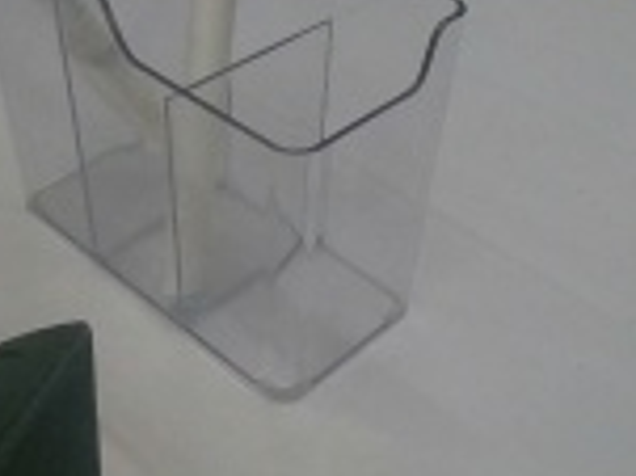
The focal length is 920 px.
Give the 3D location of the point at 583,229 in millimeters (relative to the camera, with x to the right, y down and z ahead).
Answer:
(92, -2, 325)

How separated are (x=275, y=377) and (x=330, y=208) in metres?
0.059

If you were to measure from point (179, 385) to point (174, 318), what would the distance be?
2.3 centimetres

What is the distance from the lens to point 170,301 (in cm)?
26.9

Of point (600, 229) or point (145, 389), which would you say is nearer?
point (145, 389)

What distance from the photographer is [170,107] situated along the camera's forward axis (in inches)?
8.65

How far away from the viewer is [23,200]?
31.5 cm

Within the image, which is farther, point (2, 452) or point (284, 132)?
point (284, 132)

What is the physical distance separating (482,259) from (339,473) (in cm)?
10.2

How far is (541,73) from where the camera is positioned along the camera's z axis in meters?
0.401

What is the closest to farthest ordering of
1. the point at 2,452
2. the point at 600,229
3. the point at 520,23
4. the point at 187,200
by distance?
the point at 2,452, the point at 187,200, the point at 600,229, the point at 520,23

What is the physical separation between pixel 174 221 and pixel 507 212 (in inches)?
5.32

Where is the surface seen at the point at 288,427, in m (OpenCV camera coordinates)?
(-0.008, 0.053, 0.250)

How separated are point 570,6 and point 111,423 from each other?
1.025ft

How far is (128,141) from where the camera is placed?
9.46 inches

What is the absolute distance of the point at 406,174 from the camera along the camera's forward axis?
0.789 ft

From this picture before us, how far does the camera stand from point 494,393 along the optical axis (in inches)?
10.43

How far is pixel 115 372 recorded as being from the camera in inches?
10.25

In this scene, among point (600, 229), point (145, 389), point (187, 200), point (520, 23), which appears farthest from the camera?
point (520, 23)

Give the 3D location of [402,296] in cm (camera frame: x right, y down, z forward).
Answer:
(2.5, 1.8, 27.8)

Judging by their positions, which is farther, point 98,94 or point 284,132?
point 284,132

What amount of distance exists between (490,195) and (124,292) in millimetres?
136

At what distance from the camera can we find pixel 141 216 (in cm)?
25.6
